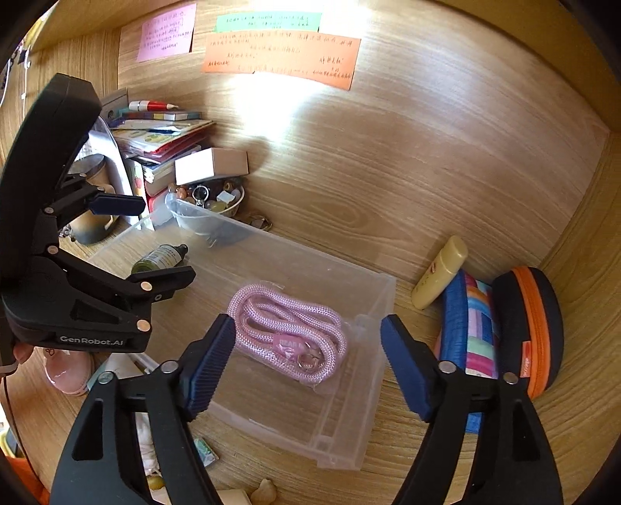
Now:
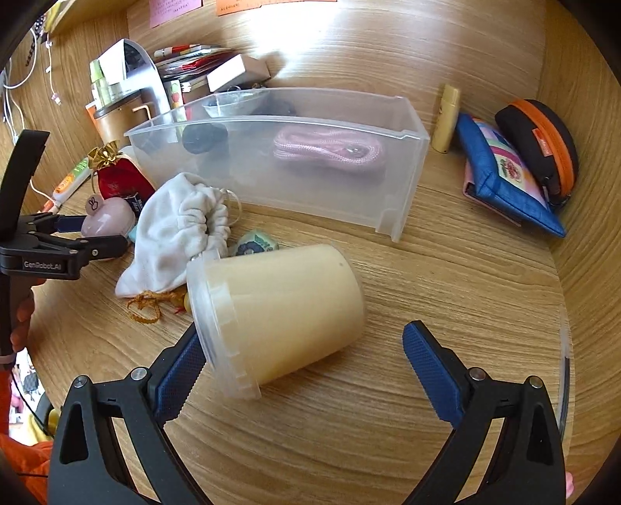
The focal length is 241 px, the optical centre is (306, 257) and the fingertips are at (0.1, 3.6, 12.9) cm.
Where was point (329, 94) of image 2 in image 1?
[303, 254]
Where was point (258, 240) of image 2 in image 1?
[201, 446]
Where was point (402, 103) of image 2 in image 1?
[386, 286]
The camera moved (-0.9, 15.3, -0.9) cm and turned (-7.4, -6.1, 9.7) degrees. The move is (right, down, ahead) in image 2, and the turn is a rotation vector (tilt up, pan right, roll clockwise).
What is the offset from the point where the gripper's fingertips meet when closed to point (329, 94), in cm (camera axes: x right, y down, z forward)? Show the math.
Same point in image 1: (303, 254)
Lens distortion: too large to triangulate
Depth by eye ≈ 22.6 cm
Right of the camera ≈ 2.6 cm
Down from the camera ≈ -18.5 cm
From the fingertips = (right, down, depth) - fingertips = (2.6, -18.5, 22.6) - (0.1, 3.6, 12.9) = (2.5, -22.1, 9.7) cm
If I closed now, would that point be between the fingertips? no
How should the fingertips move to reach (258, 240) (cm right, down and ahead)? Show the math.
Same point in image 1: (201, 446)
Lens distortion: too large to triangulate
Depth by eye ≈ 16.5 cm
Right of the camera = (x - centre x) * depth / focal length = (258 - 306) * 16.5 / 241 = -3.3 cm
Down from the camera = (y - centre y) * depth / focal length = (240 - 257) * 16.5 / 241 = -1.2 cm
From the fingertips = (right, down, depth) - fingertips = (-3.3, -1.2, 16.5) - (0.1, 3.6, 12.9) = (-3.4, -4.8, 3.6) cm
If I closed now, would that point be between the fingertips? no
